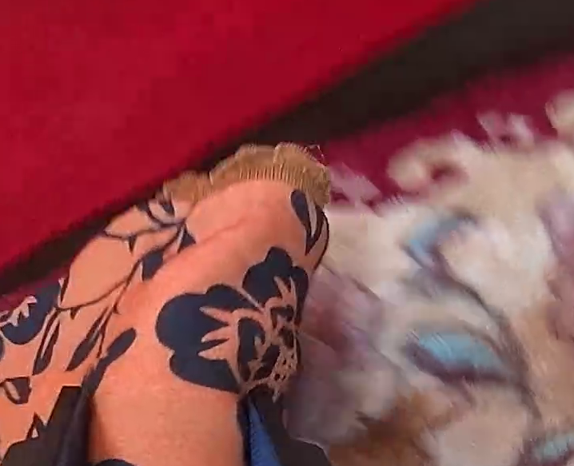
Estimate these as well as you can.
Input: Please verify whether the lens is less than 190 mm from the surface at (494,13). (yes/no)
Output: No
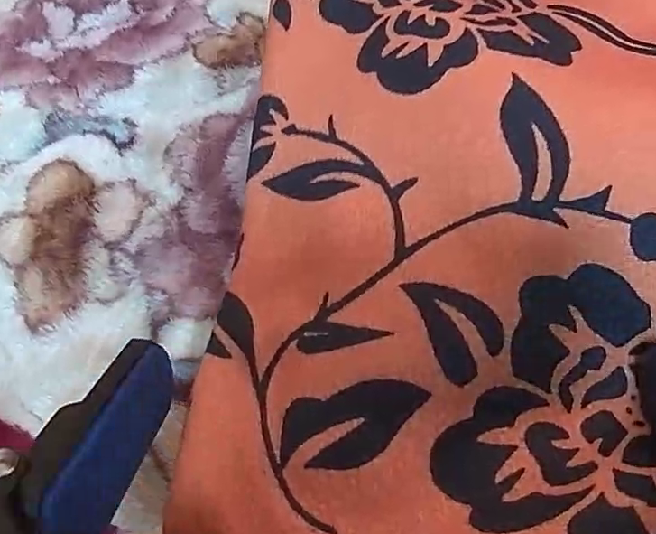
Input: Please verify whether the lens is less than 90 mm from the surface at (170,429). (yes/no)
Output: No
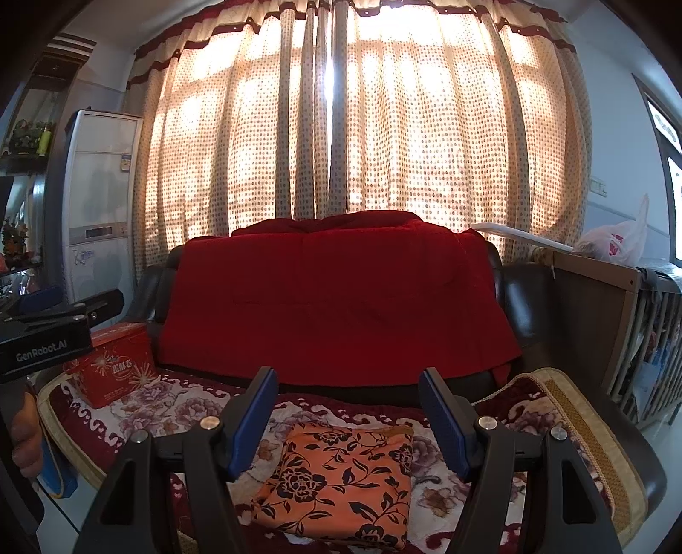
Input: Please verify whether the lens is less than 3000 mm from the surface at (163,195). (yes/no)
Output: Yes
